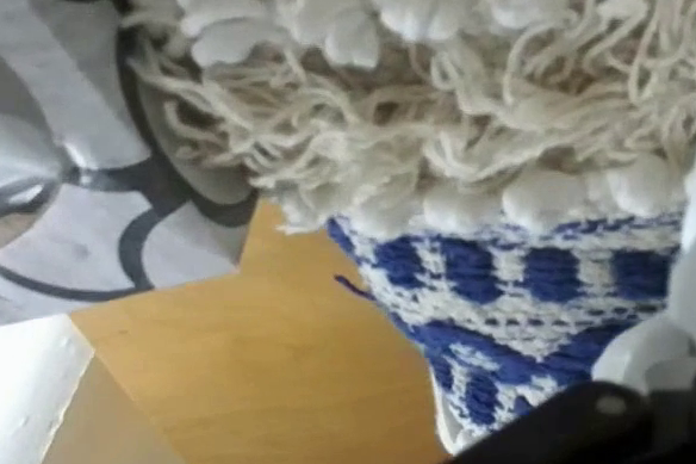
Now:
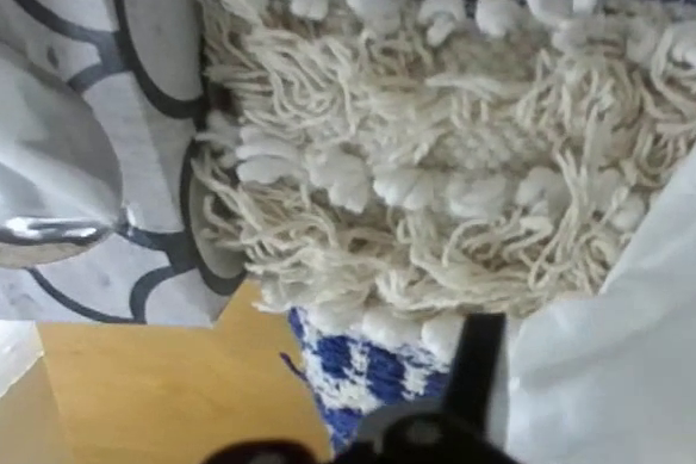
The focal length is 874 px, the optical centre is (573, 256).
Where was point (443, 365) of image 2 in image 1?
[541, 239]
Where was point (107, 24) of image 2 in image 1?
out of view
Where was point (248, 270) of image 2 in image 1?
[256, 186]
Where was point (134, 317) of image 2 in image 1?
[136, 285]
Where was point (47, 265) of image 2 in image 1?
[1, 251]
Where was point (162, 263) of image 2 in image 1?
[142, 206]
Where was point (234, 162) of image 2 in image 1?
[184, 45]
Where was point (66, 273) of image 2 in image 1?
[29, 254]
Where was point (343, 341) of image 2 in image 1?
[406, 243]
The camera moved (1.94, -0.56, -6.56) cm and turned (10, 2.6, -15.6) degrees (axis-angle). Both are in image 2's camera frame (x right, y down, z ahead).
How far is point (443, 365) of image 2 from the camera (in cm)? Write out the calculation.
In image 1: (541, 239)
Lens distortion: small
Without the rotation = (541, 239) rotated by (-10, -2.6, 15.6) degrees = (486, 377)
Shift in x = 486 - 443 = 43 px
Pixels from centre = 486 - 573 = -87 px
Depth = (focal length * move right - pixels from centre * move ahead) / shift = (874 * 1.94 - (-87) * (-6.56)) / 43 = (1695.56 - 570.72) / 43 = 1124.84 / 43 = 26.2 cm
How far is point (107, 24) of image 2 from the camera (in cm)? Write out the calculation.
In image 1: out of view, so can't triangulate
Depth by eye: about 20.5 cm
